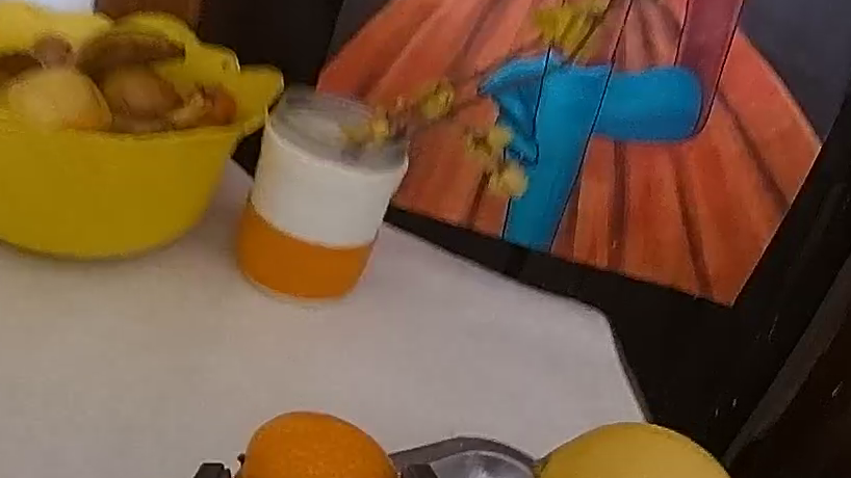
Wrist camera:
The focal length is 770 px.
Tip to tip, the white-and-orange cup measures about 0.12 m.
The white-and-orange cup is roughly 0.07 m across.
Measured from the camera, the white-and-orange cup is 0.42 m away.
